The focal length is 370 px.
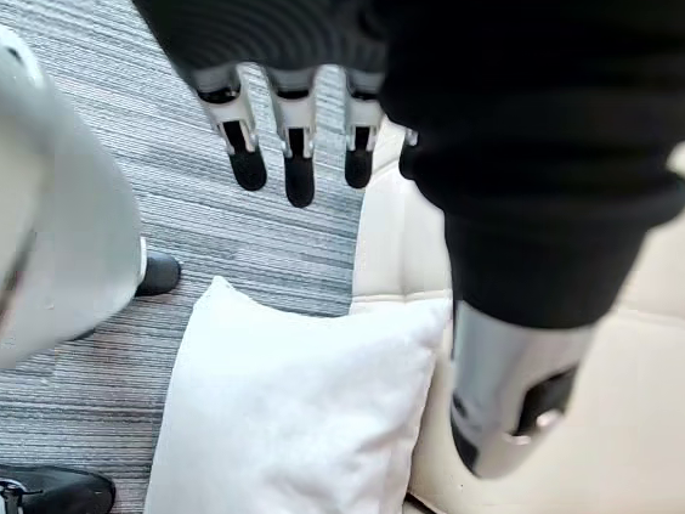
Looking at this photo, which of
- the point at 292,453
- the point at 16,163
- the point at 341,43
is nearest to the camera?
the point at 341,43

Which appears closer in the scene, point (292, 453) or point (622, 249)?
point (622, 249)

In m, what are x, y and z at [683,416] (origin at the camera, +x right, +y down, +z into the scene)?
(0.317, 0.148, 0.344)

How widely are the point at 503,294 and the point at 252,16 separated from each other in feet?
0.21

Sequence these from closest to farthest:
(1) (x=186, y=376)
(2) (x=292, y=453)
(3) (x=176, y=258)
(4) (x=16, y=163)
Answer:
(4) (x=16, y=163) < (2) (x=292, y=453) < (1) (x=186, y=376) < (3) (x=176, y=258)

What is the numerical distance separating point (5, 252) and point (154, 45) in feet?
1.95

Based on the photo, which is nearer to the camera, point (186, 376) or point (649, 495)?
point (649, 495)

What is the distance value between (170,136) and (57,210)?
19.06 inches

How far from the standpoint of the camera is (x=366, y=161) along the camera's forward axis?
0.17m

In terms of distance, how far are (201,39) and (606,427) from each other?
381 mm

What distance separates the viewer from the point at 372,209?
608 mm

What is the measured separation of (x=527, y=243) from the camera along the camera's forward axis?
0.06m

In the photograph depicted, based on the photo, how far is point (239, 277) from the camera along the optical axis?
1.931 ft

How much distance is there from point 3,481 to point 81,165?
503mm

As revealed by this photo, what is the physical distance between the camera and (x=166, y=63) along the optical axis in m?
0.59

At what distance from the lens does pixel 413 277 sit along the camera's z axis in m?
0.43

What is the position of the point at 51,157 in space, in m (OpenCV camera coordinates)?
(-0.111, -0.038, 0.140)

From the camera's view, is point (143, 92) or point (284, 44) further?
point (143, 92)

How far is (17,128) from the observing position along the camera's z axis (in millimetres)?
122

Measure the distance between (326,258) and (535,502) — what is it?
452 millimetres

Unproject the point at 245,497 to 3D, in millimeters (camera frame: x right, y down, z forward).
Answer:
(-80, 198, 301)

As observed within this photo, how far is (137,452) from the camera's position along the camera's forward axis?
0.50 meters

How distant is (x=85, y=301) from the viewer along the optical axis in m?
0.19
